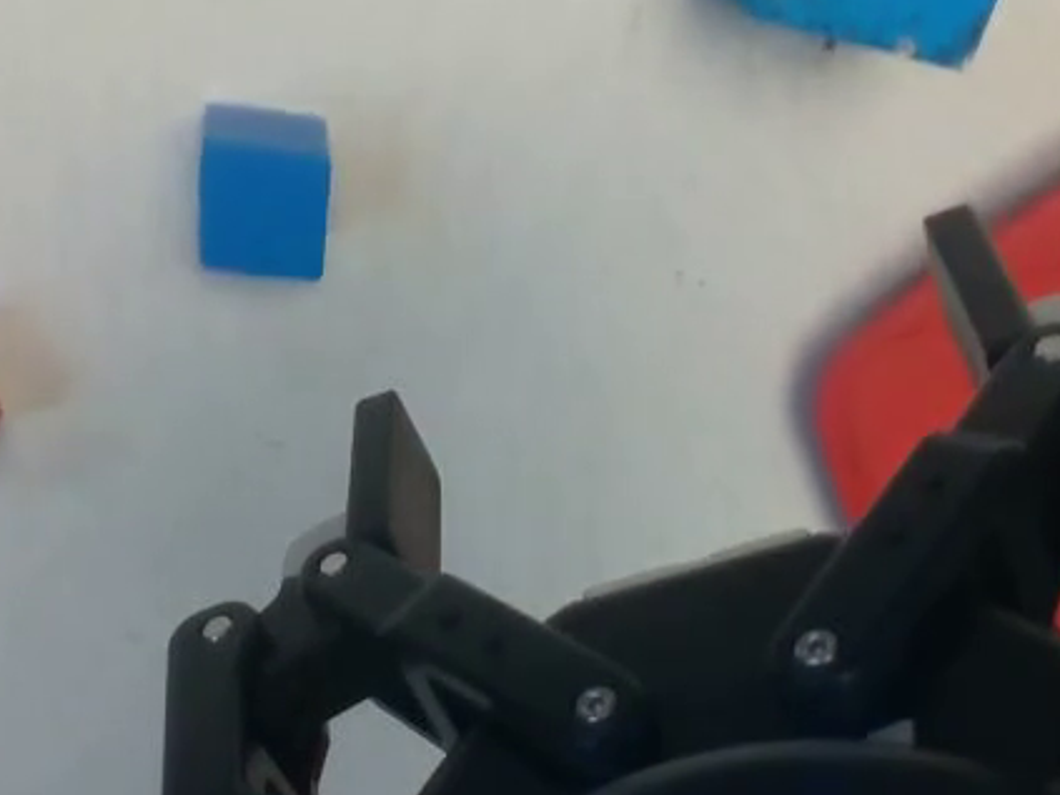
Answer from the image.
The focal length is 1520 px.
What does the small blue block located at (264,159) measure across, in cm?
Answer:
2.8 cm.
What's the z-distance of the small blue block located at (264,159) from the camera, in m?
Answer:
0.332 m.
